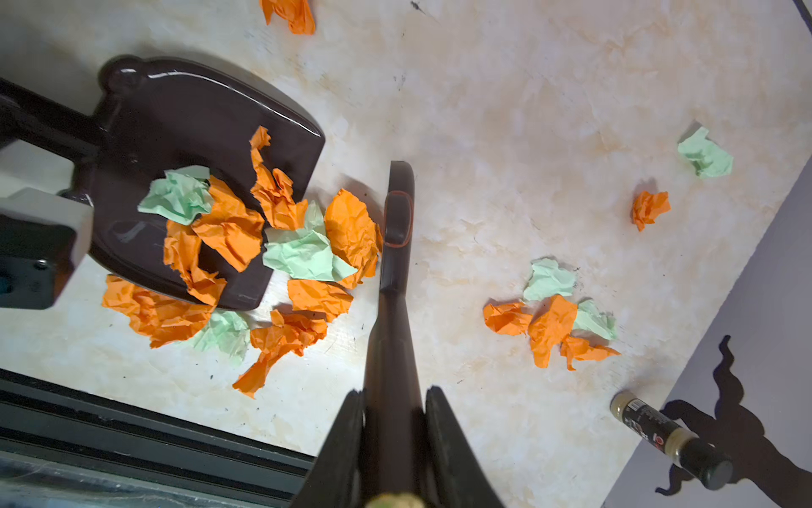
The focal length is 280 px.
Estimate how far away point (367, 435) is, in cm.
7.3
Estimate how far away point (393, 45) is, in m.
0.249
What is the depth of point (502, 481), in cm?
37.7
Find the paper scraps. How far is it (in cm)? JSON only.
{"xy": [228, 228], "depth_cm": 22.3}
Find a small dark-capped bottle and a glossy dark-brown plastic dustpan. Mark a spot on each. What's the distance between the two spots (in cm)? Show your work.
Small dark-capped bottle: at (667, 439), depth ≈ 33.5 cm
Glossy dark-brown plastic dustpan: at (176, 122), depth ≈ 21.9 cm
Difference in the image plane ≈ 57.6 cm
Depth difference = 33.5 - 21.9 = 11.6 cm
Straight-line distance = sqrt(difference in the image plane^2 + depth difference^2) = sqrt(57.6^2 + 11.6^2) = 58.8 cm
